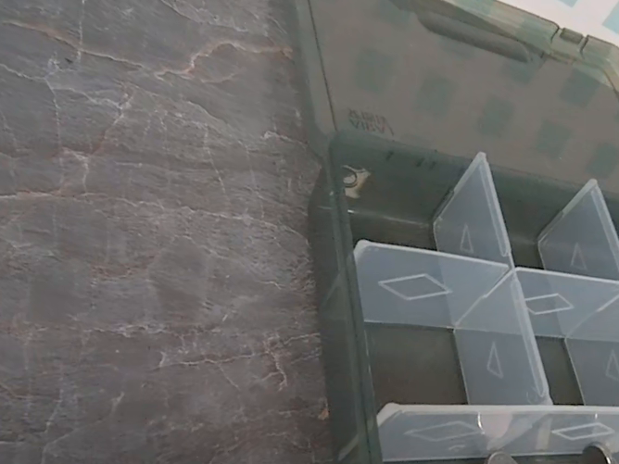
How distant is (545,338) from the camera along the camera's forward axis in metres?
0.32

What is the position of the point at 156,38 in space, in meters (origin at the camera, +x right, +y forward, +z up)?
(-0.075, 0.358, 0.091)

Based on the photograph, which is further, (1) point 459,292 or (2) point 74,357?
(1) point 459,292

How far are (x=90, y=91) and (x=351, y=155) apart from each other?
4.95 inches

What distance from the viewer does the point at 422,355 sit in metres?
0.29

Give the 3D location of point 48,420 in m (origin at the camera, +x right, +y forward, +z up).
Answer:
(-0.089, 0.232, -0.063)

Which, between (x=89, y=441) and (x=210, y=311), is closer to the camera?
(x=89, y=441)

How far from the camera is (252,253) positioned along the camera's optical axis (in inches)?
11.76

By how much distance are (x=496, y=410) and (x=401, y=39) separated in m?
0.27

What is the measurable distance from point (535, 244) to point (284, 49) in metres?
0.18

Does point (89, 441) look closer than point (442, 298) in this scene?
Yes

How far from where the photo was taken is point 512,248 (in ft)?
1.16

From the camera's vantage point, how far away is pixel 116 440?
0.23 metres

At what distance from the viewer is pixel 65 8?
1.145 feet

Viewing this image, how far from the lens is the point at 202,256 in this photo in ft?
0.95

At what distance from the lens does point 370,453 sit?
20.5cm

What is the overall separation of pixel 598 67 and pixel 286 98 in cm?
29.7

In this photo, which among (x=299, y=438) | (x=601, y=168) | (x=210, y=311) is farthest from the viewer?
(x=601, y=168)

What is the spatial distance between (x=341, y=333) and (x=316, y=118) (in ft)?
0.42

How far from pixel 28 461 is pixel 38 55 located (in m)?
0.18

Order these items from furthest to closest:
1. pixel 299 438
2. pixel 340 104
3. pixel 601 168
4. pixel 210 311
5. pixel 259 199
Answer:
pixel 601 168 → pixel 340 104 → pixel 259 199 → pixel 210 311 → pixel 299 438

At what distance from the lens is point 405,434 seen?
0.22 m

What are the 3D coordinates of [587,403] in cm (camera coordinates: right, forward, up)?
(14.7, 29.8, -8.4)
